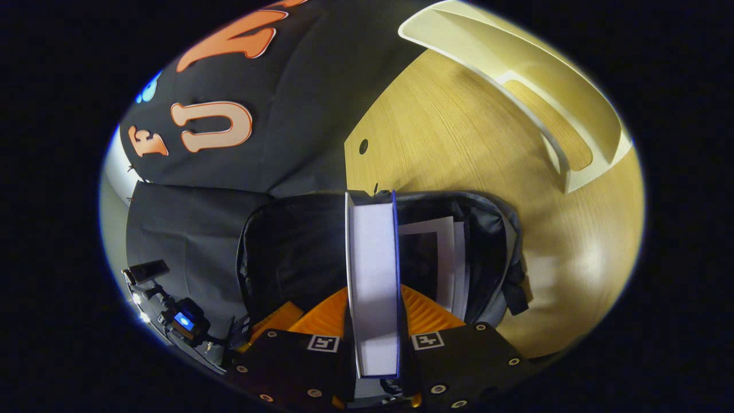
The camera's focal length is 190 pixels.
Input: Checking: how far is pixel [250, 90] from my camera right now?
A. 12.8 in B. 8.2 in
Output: A
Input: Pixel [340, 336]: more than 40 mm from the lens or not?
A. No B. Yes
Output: B
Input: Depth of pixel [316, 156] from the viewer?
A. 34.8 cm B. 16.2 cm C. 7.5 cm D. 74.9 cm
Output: D
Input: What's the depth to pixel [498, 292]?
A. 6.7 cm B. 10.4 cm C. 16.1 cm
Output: C
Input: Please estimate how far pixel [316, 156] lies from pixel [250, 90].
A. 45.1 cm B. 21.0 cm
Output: A
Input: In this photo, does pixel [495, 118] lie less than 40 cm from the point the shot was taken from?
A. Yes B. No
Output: A
